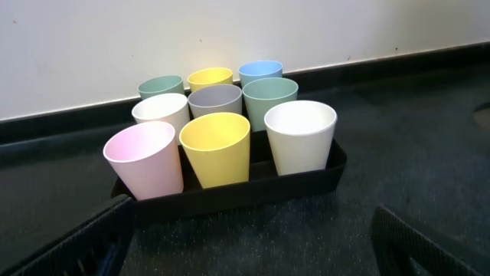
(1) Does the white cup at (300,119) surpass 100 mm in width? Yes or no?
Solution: No.
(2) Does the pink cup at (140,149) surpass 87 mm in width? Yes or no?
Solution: No.
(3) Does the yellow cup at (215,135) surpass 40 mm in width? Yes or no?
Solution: Yes.
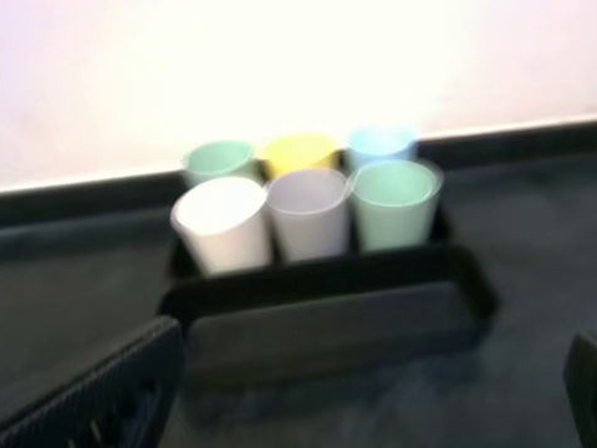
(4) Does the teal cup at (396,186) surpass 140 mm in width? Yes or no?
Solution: No.
